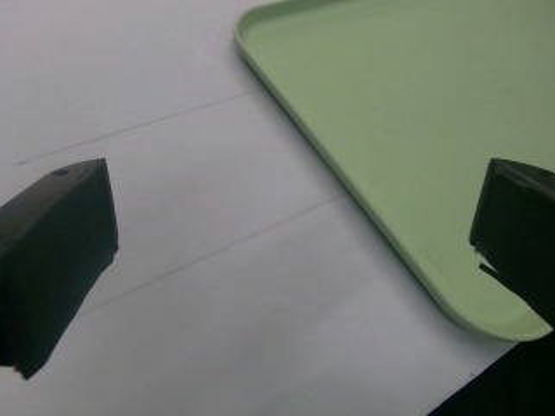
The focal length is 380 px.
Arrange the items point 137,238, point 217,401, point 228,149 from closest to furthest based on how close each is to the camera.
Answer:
point 217,401 → point 137,238 → point 228,149

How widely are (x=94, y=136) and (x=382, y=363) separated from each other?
0.191 metres

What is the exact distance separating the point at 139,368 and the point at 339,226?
0.117m

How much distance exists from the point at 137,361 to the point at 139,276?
37 millimetres

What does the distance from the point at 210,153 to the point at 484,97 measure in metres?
0.192

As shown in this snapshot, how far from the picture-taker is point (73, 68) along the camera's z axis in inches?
9.19

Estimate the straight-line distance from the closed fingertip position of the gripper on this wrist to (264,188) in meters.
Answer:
0.101

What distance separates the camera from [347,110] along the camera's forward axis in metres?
0.241

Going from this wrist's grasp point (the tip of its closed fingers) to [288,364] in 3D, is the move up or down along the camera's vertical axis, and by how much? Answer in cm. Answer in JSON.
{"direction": "down", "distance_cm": 7.3}

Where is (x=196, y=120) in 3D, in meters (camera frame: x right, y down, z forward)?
(-0.049, -0.053, 0.226)

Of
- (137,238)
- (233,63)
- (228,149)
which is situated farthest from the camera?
(233,63)

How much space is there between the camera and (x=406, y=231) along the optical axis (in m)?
0.203

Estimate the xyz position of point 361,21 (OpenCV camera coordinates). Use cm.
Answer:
(6.4, -14.2, 28.7)

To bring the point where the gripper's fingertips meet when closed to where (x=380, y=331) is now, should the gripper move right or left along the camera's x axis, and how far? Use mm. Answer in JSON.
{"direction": "right", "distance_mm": 46}

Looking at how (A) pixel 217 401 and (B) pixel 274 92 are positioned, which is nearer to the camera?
(A) pixel 217 401

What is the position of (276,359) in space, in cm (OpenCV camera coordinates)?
(0.0, 6.6, 16.3)

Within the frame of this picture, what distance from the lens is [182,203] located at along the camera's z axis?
0.196m

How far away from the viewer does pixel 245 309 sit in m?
0.172

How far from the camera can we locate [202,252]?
183mm

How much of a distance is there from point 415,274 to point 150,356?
0.423 ft

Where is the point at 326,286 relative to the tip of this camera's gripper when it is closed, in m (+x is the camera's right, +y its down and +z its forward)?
(0.022, 0.043, 0.076)

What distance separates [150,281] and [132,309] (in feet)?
0.047

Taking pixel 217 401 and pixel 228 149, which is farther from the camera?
pixel 228 149

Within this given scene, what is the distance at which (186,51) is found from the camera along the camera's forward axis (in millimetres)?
256

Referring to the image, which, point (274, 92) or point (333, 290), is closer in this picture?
point (333, 290)

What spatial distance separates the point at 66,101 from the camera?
0.720 ft

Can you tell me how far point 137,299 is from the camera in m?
0.168
